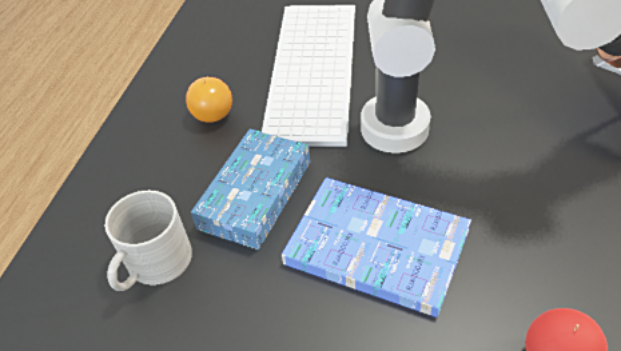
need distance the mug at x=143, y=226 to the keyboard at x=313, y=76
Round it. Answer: around 15 inches
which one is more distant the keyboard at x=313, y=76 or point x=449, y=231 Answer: the keyboard at x=313, y=76
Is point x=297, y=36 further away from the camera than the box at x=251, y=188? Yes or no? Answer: yes
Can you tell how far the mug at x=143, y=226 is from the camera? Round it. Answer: around 31 inches
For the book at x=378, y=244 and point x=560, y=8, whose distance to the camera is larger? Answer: the book at x=378, y=244
